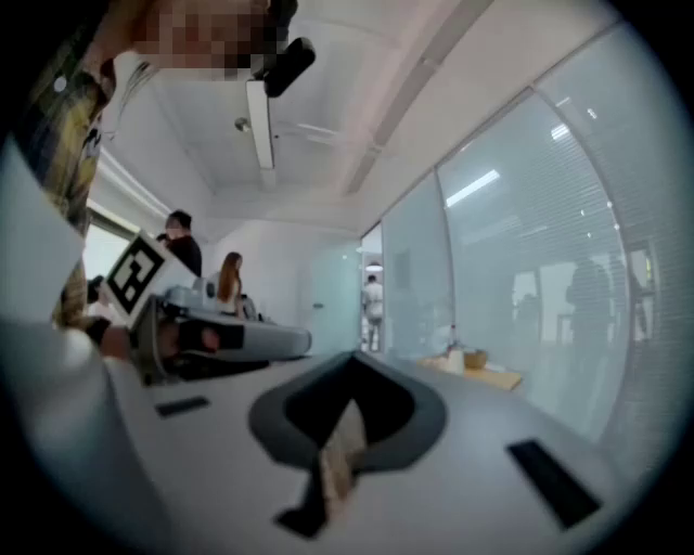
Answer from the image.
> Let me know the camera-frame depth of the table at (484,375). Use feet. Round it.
I'd estimate 2 ft.
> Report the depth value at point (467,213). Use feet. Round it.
About 3 ft.
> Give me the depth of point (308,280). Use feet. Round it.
Somewhere near 9 ft.
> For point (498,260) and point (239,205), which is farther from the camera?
The farther one is point (239,205).
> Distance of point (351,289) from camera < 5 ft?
No
